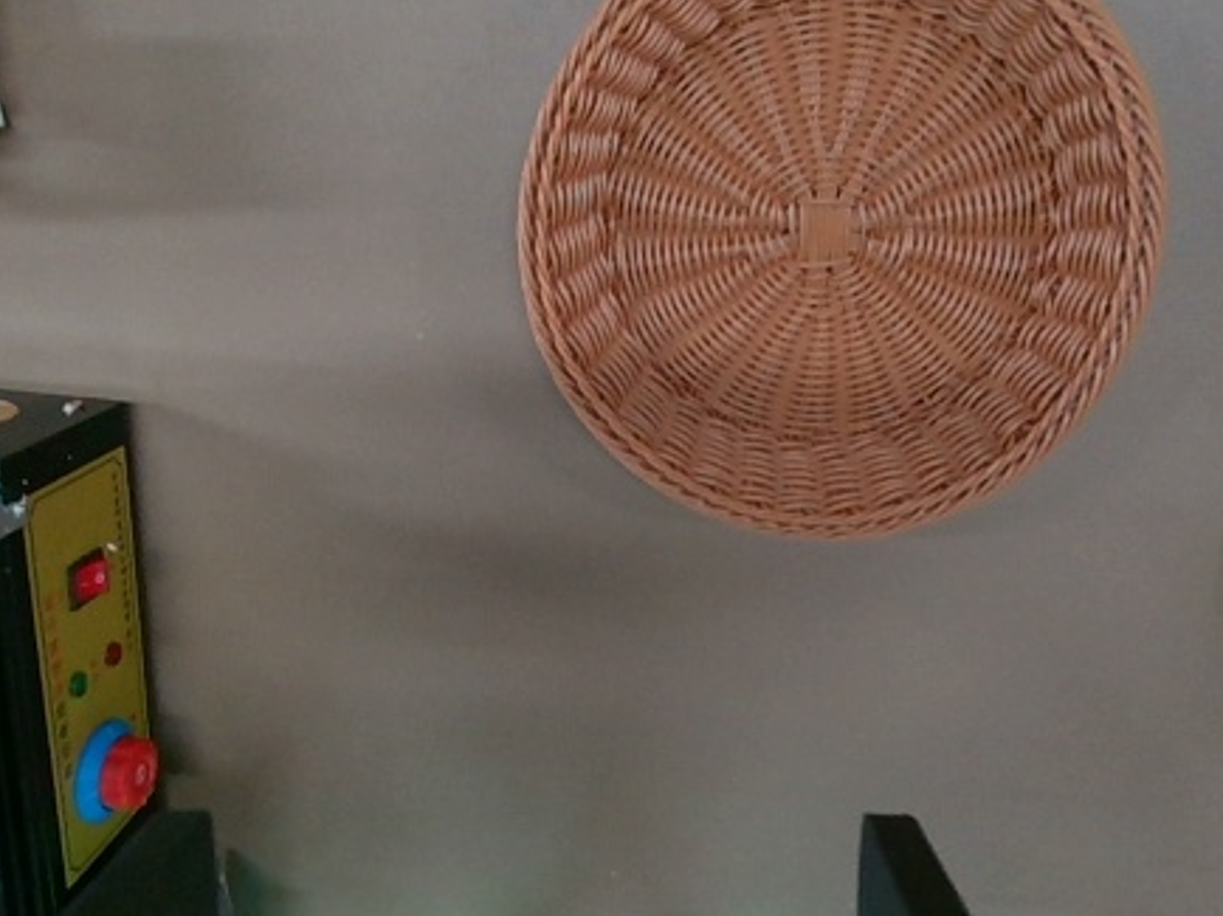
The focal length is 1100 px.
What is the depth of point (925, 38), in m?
0.509
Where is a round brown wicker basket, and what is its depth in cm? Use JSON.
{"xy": [841, 195], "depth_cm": 53.4}
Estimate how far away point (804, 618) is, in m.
0.625
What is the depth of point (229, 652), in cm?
67.4
